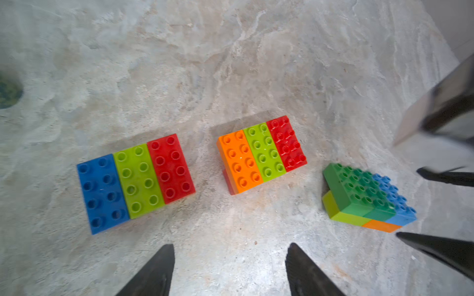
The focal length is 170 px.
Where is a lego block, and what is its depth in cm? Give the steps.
Pixel: (106, 207)
Edge pixels: (93, 159), (111, 227)
Span in pixels = sqrt((111 - 93)^2 + (227 - 159)^2) = 70 px
Real span ≈ 6.2 cm
Distance = focal length * real span / span in pixels = 170 * 6.2 / 70 = 15.1 cm
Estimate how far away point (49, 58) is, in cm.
20.6
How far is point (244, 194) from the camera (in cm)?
21.4
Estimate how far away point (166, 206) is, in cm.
19.2
